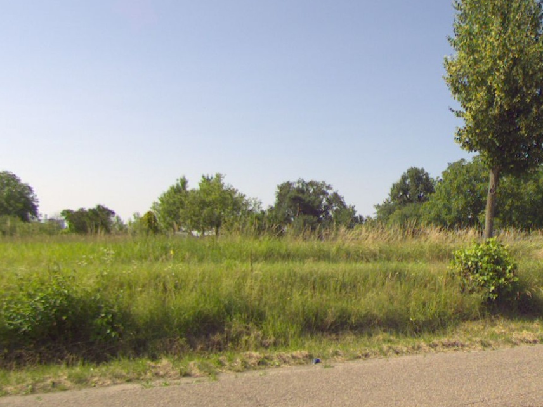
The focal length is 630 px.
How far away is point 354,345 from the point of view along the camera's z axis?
11.3 m

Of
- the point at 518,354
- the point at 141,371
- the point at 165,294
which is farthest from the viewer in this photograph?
the point at 165,294

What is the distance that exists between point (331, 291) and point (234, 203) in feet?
126

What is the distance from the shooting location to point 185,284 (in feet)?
38.3

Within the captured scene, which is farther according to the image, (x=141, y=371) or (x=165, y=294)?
(x=165, y=294)

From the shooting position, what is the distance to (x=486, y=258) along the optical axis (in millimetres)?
14253

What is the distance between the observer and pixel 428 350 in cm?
1074

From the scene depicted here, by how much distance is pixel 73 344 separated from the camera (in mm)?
9899

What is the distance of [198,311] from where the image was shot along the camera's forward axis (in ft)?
35.8

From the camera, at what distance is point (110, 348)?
392 inches

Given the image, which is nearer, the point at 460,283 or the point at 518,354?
the point at 518,354

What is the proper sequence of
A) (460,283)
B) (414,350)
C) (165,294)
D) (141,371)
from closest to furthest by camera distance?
(141,371) → (414,350) → (165,294) → (460,283)

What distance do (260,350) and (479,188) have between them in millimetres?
59567

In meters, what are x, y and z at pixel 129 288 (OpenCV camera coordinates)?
(-2.35, 1.41, 11.12)

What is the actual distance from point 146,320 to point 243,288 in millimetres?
2184

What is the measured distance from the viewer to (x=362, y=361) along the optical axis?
9.68 m

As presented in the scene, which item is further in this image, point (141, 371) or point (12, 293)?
point (12, 293)

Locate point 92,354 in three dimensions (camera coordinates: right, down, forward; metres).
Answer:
(-2.61, 2.18, 9.81)

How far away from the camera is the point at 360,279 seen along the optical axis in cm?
1361

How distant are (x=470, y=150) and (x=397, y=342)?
17.3ft

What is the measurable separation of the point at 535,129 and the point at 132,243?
10.7 m

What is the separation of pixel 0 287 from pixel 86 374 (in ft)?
8.93

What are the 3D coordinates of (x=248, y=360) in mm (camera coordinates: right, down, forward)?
(-324, 2214, 9273)
